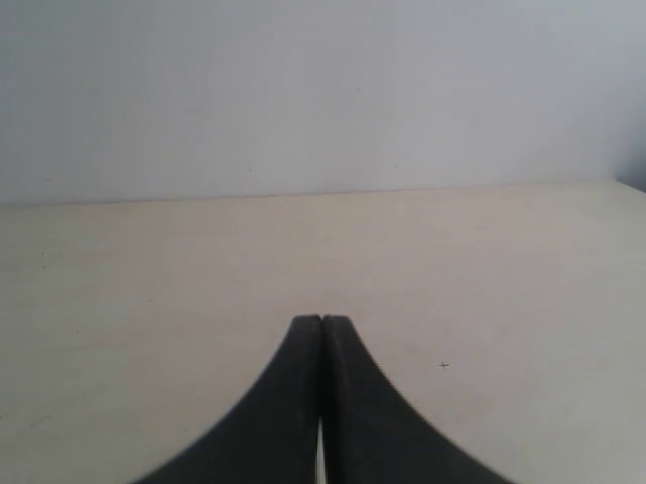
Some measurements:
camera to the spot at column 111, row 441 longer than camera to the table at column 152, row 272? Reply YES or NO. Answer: NO
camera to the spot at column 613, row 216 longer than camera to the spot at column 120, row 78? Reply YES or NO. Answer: YES
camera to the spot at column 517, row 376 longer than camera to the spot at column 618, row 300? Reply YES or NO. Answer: NO
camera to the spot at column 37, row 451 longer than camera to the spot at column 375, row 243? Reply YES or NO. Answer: NO
